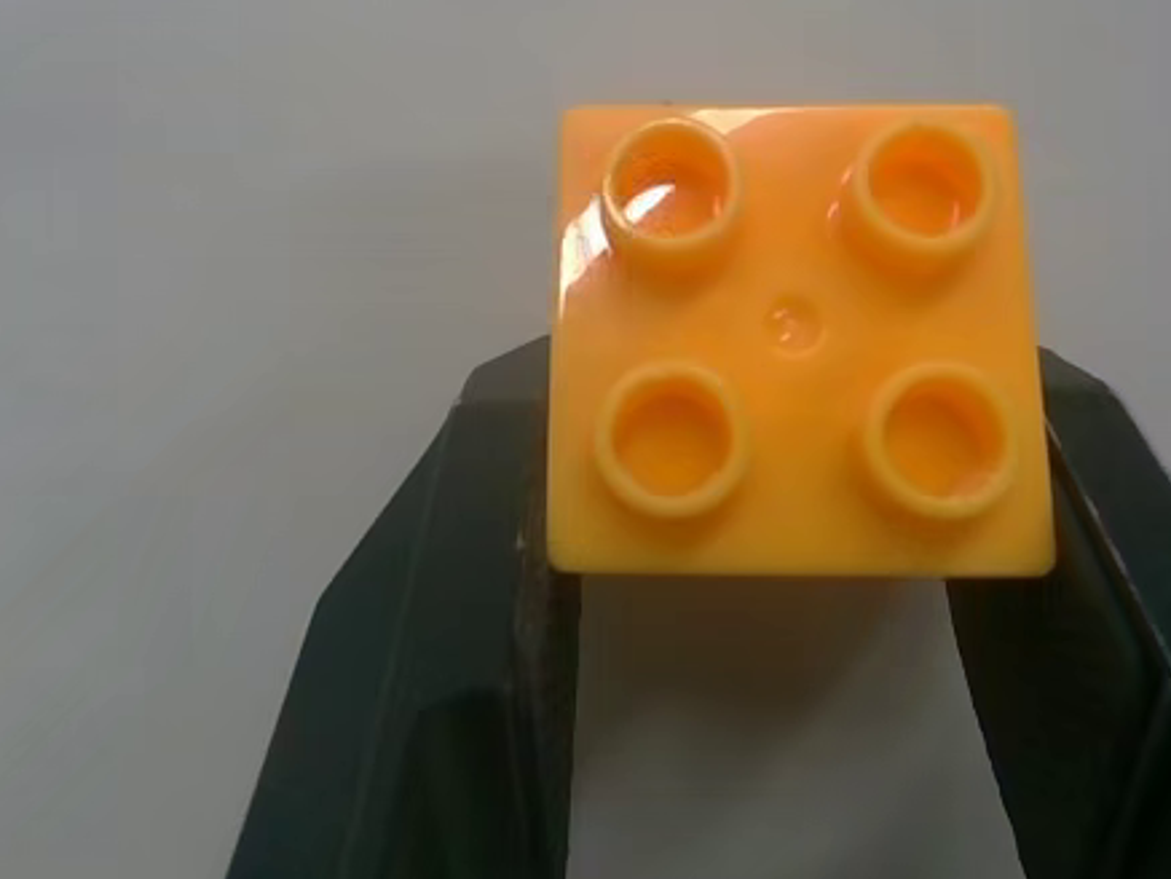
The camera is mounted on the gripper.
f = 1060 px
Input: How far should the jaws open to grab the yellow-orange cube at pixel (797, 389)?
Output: Around 3.3 centimeters across.
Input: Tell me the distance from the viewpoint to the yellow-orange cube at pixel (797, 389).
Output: It's roughly 7.3 centimeters from the lens.
